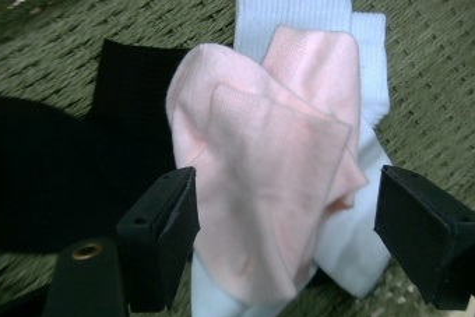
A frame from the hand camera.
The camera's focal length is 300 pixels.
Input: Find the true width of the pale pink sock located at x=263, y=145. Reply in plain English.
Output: The width of the pale pink sock located at x=263, y=145 is 0.075 m.
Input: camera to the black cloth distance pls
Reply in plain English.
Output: The camera depth at the black cloth is 0.156 m.
